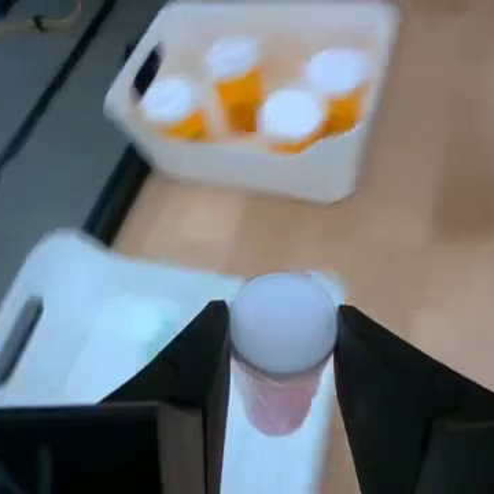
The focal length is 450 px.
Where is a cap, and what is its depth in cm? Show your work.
Pixel: (338, 66)
Opposite edges: (306, 72), (367, 72)
Size in pixels = 367 - 306 = 61 px
Real size ≈ 4.2 cm
Depth = focal length * real size / size in pixels = 450 * 4.2 / 61 = 31.0 cm
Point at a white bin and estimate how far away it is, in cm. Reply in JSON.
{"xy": [295, 28], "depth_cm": 35.7}
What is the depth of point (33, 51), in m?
2.109
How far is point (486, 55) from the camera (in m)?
0.389
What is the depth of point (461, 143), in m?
0.350
